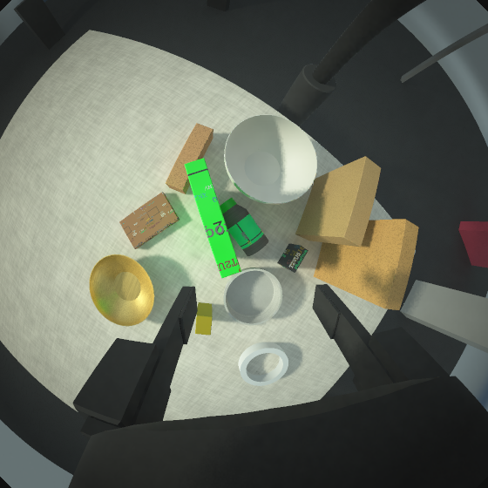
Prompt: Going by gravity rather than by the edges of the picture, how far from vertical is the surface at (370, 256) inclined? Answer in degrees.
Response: Approximately 0°.

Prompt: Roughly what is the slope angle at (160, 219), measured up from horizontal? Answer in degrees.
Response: Approximately 0°.

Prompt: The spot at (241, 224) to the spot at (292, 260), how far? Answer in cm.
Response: Approximately 9.8 cm.

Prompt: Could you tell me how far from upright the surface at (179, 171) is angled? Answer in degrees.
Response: Approximately 90°.

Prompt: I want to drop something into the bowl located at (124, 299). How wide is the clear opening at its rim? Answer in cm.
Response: Approximately 12.3 cm.

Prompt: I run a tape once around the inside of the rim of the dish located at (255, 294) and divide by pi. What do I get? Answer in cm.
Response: Approximately 9.3 cm.

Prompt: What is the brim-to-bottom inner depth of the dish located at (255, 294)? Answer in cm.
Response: Approximately 2.9 cm.

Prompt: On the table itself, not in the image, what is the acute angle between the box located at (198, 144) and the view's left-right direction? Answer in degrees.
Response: Approximately 67°.

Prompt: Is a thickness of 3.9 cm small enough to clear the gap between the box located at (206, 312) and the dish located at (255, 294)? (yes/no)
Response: No.

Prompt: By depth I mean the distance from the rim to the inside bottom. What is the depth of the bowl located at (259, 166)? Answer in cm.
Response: Approximately 6.8 cm.

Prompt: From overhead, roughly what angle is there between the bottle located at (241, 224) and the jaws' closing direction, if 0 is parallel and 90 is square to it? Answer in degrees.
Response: Approximately 54°.

